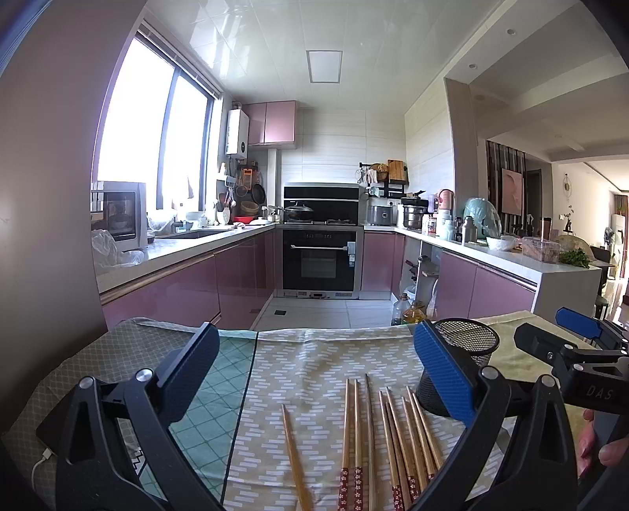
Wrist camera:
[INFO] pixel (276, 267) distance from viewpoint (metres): 2.53
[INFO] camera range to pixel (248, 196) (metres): 2.78
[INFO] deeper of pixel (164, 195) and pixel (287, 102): pixel (287, 102)
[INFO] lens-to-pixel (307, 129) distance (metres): 2.79
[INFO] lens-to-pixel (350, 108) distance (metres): 2.67
